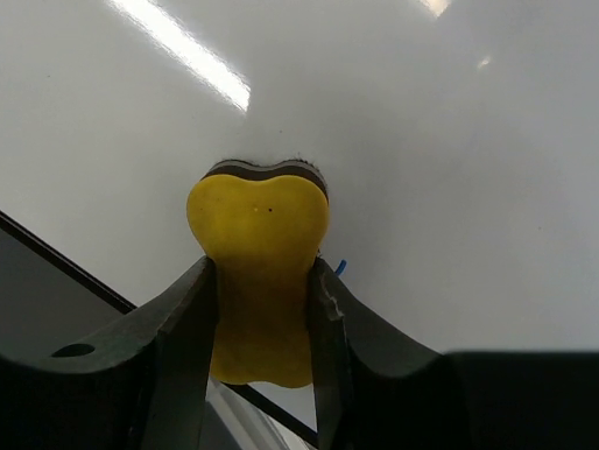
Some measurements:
Work out how far the spot at column 166, row 134 is from the yellow bone-shaped eraser near column 258, row 247. A rough figure will do. Reply in plain English.
The estimated distance from the yellow bone-shaped eraser near column 258, row 247 to the spot at column 166, row 134 is 5 cm.
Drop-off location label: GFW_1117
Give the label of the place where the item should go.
GFW_1117
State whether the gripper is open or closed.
Closed around an object
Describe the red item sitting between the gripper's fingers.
The item between the fingers is yellow, not red, and it has rounded ends with a narrower middle.
Do you think the yellow bone-shaped eraser near column 258, row 247 or the spot at column 118, row 336 is closer to the camera? Reply in plain English.
Of the yellow bone-shaped eraser near column 258, row 247 and the spot at column 118, row 336, nearest the camera position is the spot at column 118, row 336.
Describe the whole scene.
Two dark gripper fingers hold a yellow, bone-shaped eraser with a dark underside against a glossy whitish surface. Bright reflections show near the top, and a dark edge runs diagonally across the lower left. A small blue mark is visible just to the right of the eraser.
